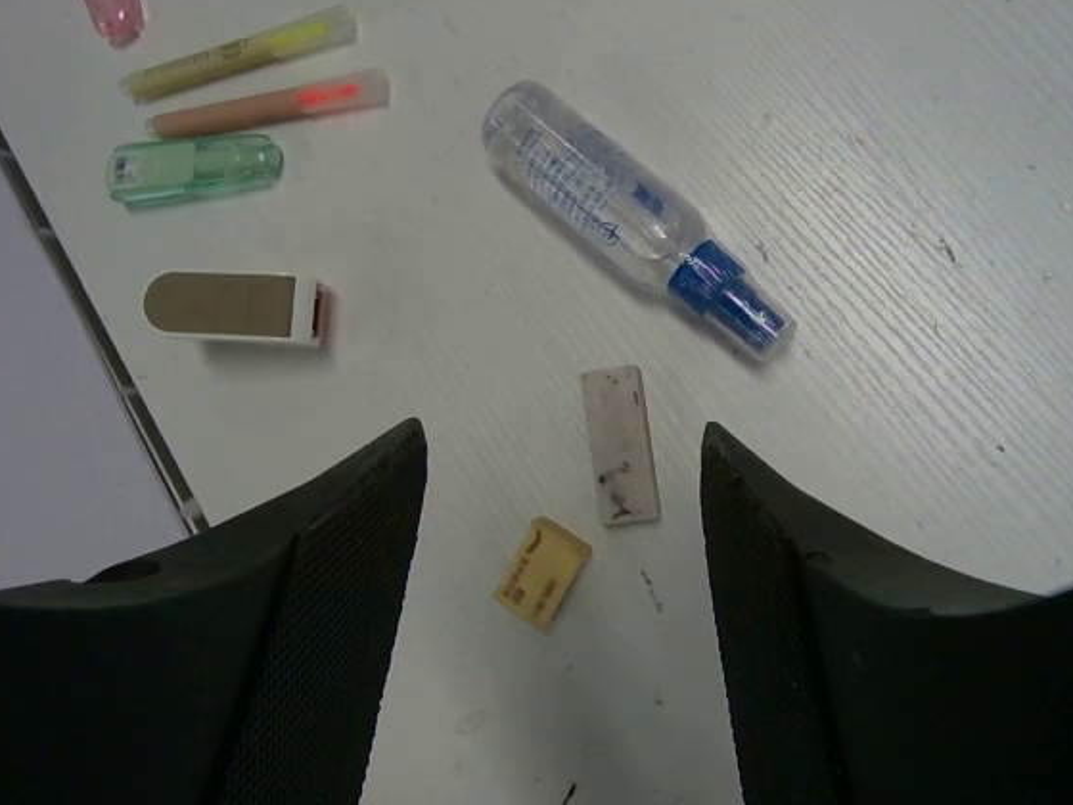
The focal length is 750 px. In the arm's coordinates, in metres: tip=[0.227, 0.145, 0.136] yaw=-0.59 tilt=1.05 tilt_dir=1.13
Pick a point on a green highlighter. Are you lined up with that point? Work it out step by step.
Green highlighter: at (152, 173)
Going straight down, the gripper lands at: (662, 451)
Error right in the picture ≈ -0.224 m
Error up in the picture ≈ 0.120 m
Picture right, in the arm's axes = (cos(yaw), sin(yaw)) = (cos(-0.59), sin(-0.59)) = (0.831, -0.556)
Picture up, in the arm's axes = (-sin(yaw), cos(yaw)) = (0.556, 0.831)
Move = error right × picture right + error up × picture up = -0.224 × (0.831, -0.556) + 0.120 × (0.556, 0.831) = (-0.119, 0.224) m
Target = tip + move = (0.227, 0.145) + (-0.119, 0.224) = (0.108, 0.369) m
Length of the move = √((-0.119)² + 0.224²) = 0.254 m
Lined up (within 0.02 m)? 0.254 ≥ 0.02, so no
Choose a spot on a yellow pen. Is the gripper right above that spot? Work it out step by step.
Yellow pen: at (334, 27)
Going straight down, the gripper lands at: (662, 451)
Error right in the picture ≈ -0.140 m
Error up in the picture ≈ 0.180 m
Picture right, in the arm's axes = (cos(yaw), sin(yaw)) = (cos(-0.59), sin(-0.59)) = (0.831, -0.556)
Picture up, in the arm's axes = (-sin(yaw), cos(yaw)) = (0.556, 0.831)
Move = error right × picture right + error up × picture up = -0.140 × (0.831, -0.556) + 0.180 × (0.556, 0.831) = (-0.016, 0.227) m
Target = tip + move = (0.227, 0.145) + (-0.016, 0.227) = (0.211, 0.372) m
Length of the move = √((-0.016)² + 0.227²) = 0.228 m
Lined up (within 0.02 m)? 0.228 ≥ 0.02, so no
